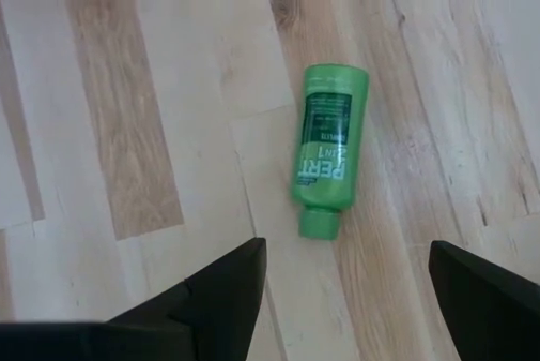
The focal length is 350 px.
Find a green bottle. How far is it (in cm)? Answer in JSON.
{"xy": [335, 81], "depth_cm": 19.4}
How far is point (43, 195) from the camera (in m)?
0.229
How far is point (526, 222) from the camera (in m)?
0.210
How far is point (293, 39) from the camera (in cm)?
22.5
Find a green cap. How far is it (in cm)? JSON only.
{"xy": [319, 223], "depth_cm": 19.4}
